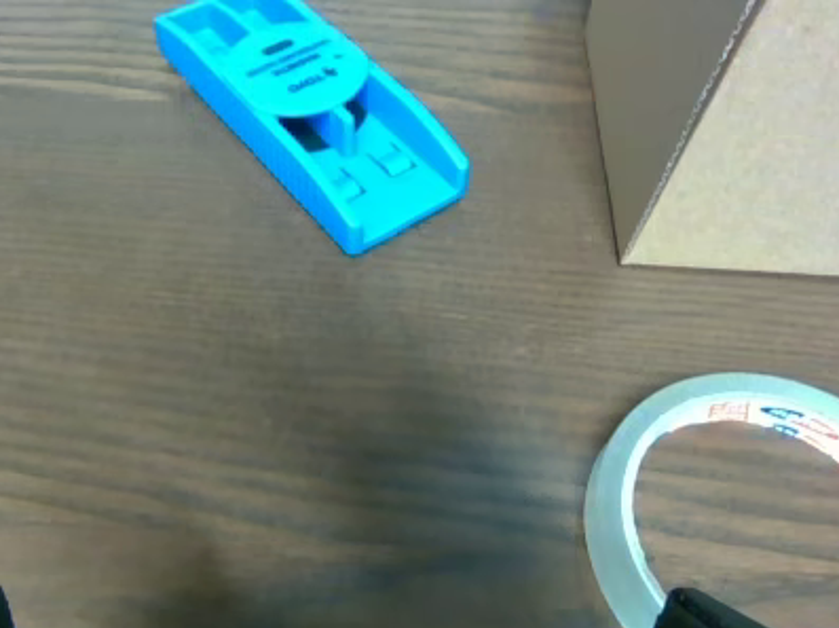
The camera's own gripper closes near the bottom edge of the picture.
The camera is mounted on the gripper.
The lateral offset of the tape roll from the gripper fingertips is 129mm to the right.
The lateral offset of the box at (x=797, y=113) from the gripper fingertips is 121mm to the right.
